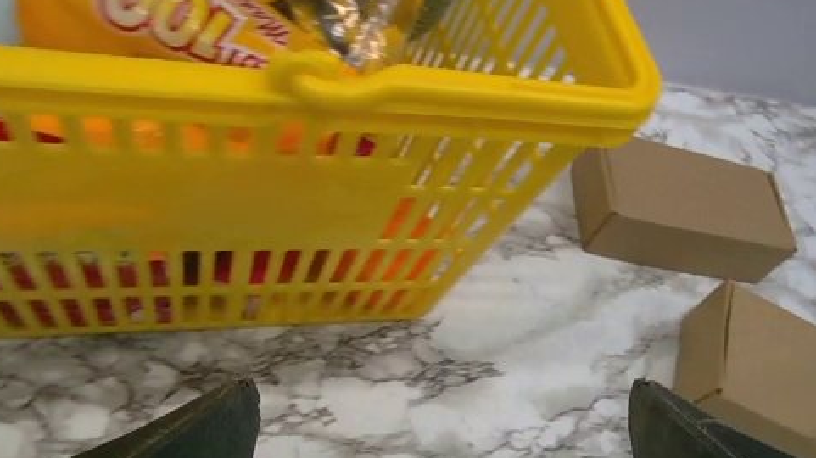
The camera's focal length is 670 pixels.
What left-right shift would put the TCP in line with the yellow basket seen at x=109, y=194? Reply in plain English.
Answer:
The lateral move that lines the hand up with the yellow basket is 13.6cm to the left.
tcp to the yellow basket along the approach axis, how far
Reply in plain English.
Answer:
Along the tool axis, the yellow basket sits beyond the tool tip by 12.2cm.
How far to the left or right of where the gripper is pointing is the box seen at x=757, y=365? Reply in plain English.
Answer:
The horizontal offset in the image from the tool tip to the box seen at x=757, y=365 is 21.1cm to the right.
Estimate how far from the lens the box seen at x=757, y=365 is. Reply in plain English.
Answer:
The box seen at x=757, y=365 is at a depth of 47.1cm.
